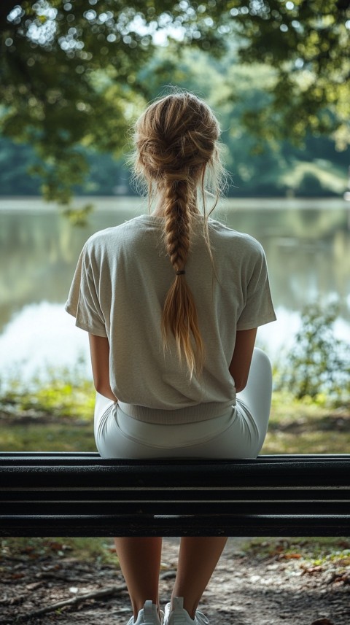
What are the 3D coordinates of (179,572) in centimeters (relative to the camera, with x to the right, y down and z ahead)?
(1, 76, 216)

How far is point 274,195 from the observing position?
112 feet

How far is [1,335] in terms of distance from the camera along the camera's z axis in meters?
12.1

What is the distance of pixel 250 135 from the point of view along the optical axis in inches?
388

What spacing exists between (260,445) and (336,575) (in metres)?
0.95

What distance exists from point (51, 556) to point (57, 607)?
0.52 meters

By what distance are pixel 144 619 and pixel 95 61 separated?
312 inches

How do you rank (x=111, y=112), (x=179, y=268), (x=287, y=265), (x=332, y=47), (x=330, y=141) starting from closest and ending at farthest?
(x=179, y=268)
(x=332, y=47)
(x=111, y=112)
(x=287, y=265)
(x=330, y=141)

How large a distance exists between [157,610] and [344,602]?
0.83m

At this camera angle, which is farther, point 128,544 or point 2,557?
point 2,557

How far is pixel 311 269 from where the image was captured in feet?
55.7

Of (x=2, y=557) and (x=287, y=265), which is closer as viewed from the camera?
(x=2, y=557)

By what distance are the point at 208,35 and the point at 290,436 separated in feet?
16.6

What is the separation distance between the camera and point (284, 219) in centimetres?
2748

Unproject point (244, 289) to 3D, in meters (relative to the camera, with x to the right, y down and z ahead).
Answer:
(0.19, -0.06, 2.04)

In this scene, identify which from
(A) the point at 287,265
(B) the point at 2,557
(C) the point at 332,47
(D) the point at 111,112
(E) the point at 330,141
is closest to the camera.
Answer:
(B) the point at 2,557

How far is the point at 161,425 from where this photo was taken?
6.70 ft

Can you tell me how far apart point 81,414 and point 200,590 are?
4.96 meters

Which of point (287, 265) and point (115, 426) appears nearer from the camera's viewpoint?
point (115, 426)

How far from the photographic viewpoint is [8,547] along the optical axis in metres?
3.18

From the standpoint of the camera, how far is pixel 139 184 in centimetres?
219

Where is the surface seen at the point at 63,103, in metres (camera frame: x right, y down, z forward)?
(-1.42, -2.66, 9.50)

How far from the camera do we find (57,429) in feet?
19.8
